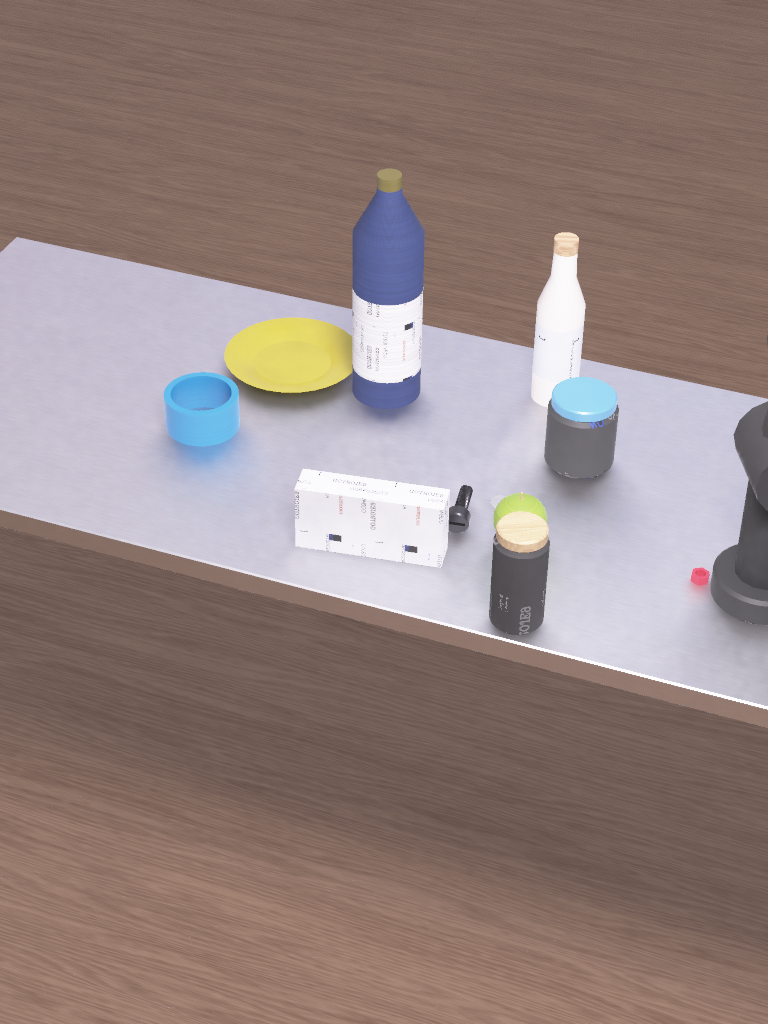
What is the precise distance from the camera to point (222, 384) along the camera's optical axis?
7.947 ft

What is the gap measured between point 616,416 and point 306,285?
2014 mm

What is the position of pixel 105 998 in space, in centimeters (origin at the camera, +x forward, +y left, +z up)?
(272.4, 39.4, -68.8)

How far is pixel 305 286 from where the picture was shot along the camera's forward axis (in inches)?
166.63

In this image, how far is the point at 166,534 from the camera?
2251mm

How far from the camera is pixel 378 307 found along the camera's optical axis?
236.4cm

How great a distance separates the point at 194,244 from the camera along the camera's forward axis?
172.00 inches

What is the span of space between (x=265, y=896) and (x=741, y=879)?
71.8 cm

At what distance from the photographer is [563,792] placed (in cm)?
304.7

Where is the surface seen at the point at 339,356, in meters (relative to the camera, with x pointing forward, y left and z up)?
(2.533, 0.059, 0.205)

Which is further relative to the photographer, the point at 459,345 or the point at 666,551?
the point at 459,345

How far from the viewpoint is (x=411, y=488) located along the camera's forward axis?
218.5cm

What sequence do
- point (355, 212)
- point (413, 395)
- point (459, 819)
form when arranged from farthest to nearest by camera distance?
point (355, 212), point (459, 819), point (413, 395)

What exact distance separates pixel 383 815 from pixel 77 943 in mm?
513

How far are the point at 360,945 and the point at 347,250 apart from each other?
1977mm

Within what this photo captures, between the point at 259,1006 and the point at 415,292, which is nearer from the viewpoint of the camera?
the point at 415,292

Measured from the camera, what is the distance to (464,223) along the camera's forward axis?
445.8 cm
